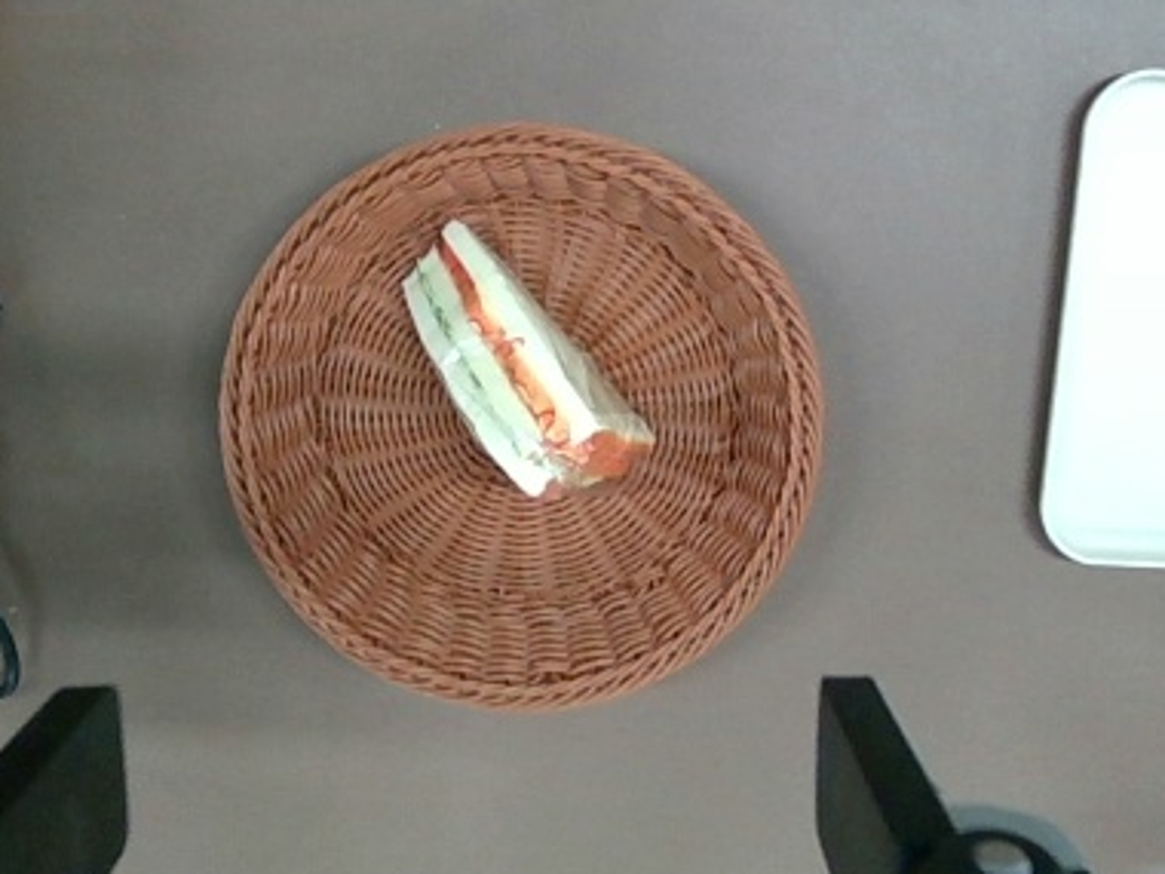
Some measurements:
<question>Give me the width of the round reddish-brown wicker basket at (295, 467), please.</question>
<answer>29.2cm</answer>
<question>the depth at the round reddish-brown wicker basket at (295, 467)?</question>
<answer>60.5cm</answer>
